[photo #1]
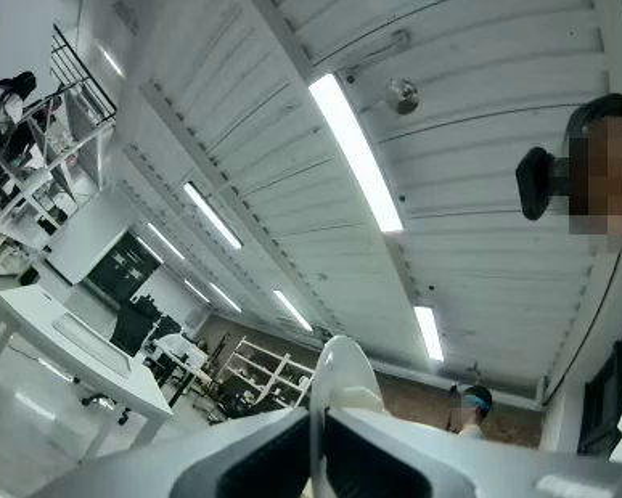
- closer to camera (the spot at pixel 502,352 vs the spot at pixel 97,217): the spot at pixel 502,352
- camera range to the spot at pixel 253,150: 2.08 m
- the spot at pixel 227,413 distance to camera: 2.91 m
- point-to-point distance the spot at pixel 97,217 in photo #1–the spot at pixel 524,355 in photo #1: 7.12 m
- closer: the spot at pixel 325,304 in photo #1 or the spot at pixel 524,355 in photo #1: the spot at pixel 524,355 in photo #1
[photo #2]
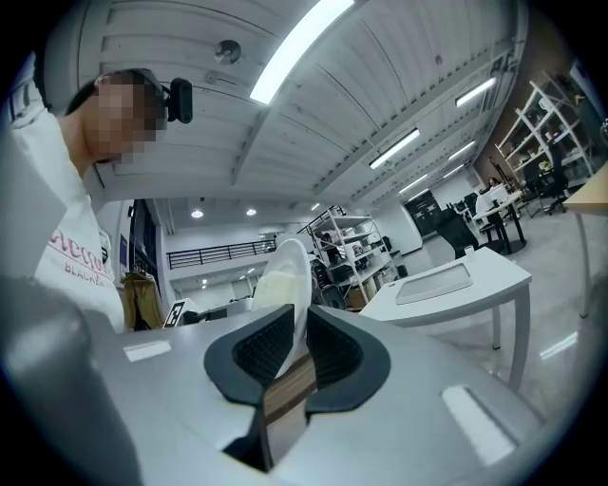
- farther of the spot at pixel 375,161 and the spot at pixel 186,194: the spot at pixel 375,161
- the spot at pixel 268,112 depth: 0.96 m
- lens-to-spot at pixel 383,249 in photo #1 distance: 1.82 m
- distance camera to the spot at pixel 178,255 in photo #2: 4.51 m
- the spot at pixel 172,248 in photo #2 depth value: 4.50 m
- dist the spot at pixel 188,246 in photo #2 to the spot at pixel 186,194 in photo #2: 4.89 m
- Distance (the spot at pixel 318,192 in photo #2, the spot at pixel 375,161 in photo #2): 1.14 m
